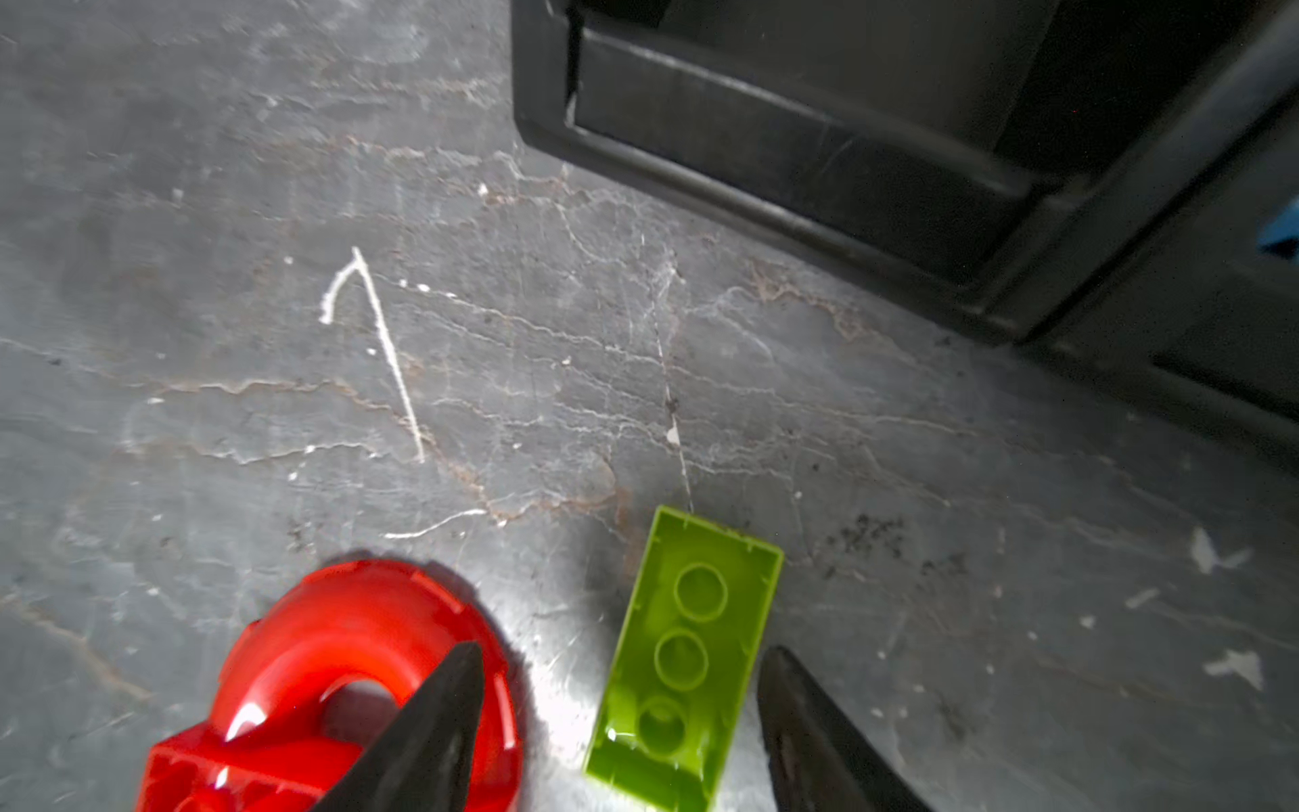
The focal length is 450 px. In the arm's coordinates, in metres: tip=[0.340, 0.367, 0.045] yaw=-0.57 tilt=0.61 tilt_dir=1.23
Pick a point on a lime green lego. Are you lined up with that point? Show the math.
Lime green lego: at (705, 582)
Spot straight below the gripper: (630, 629)
Offset right in the picture ≈ 0.019 m
Offset up in the picture ≈ 0.011 m
Picture right, in the arm's axes = (cos(yaw), sin(yaw)) = (cos(-0.57), sin(-0.57)) = (0.842, -0.540)
Picture up, in the arm's axes = (-sin(yaw), cos(yaw)) = (0.540, 0.842)
Move = offset right * picture right + offset up * picture up = 0.019 * (0.842, -0.540) + 0.011 * (0.540, 0.842) = (0.022, -0.001) m
Target = tip + move = (0.340, 0.367) + (0.022, -0.001) = (0.362, 0.366) m
Distance to move = sqrt(0.022^2 + (-0.001)^2) = 0.022 m
Lined up (within 0.02 m)? 0.022 >= 0.02, so no
